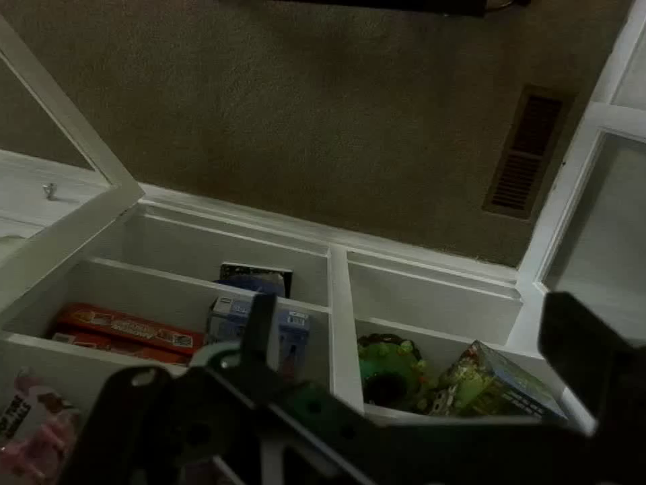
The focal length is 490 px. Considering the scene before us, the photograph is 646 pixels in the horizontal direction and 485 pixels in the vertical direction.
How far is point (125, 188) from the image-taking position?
1172 mm

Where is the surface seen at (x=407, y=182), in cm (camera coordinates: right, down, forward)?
(22.7, -16.1, 133.4)

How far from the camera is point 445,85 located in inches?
48.91

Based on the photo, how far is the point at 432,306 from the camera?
4.418 feet

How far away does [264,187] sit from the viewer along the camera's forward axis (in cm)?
133.9

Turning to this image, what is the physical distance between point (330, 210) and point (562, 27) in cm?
71.9

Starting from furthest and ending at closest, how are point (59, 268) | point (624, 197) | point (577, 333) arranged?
1. point (624, 197)
2. point (59, 268)
3. point (577, 333)

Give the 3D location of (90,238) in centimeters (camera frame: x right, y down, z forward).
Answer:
(-45.6, -0.9, 96.5)

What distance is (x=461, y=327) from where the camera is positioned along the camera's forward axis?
1370 millimetres

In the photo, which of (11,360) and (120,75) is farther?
(120,75)

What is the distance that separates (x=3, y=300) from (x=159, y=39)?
2.488 ft

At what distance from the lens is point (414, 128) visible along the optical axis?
128.1cm

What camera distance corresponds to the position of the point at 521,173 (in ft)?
4.359

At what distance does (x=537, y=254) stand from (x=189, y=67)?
40.45 inches

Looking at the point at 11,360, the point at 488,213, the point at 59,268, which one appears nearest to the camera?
the point at 11,360

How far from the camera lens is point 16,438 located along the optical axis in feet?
2.439

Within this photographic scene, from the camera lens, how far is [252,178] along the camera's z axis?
1329 mm

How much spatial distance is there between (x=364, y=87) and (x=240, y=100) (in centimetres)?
31.5

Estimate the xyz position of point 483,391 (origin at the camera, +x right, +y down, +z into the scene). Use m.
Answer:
(0.301, 0.280, 0.927)

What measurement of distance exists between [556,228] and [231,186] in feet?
2.822

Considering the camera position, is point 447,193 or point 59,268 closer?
point 59,268

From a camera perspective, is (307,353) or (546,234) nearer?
(307,353)

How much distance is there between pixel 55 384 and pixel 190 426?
0.733 metres
